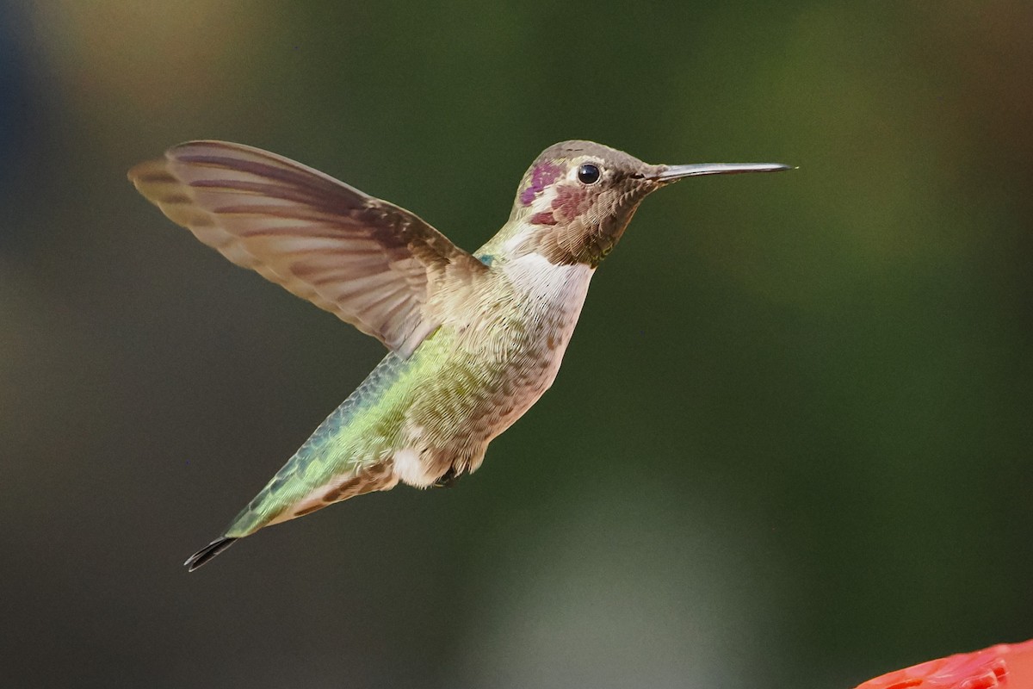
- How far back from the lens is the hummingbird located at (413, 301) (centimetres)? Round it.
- Close to 19 cm.
